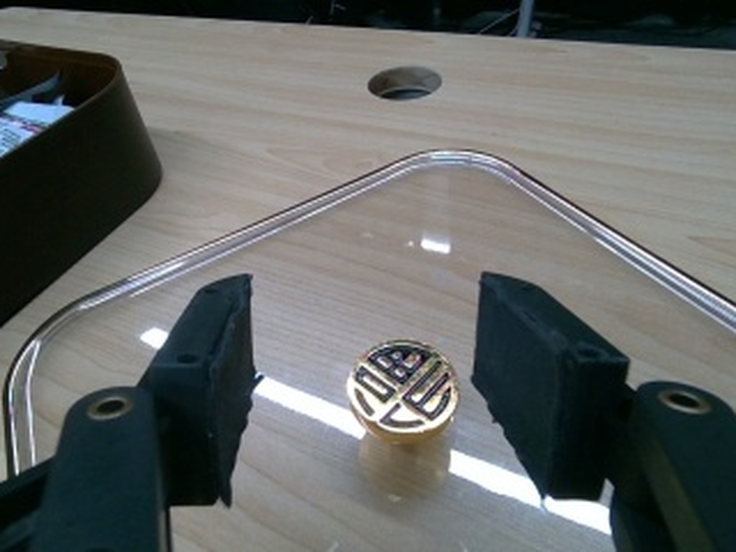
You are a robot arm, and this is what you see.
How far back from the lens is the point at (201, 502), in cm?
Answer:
7.0 cm
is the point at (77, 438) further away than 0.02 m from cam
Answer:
yes
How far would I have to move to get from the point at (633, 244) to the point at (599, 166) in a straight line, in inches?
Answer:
2.3 in
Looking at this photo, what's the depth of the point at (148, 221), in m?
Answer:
0.261 m
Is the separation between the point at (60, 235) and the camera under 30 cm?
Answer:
yes
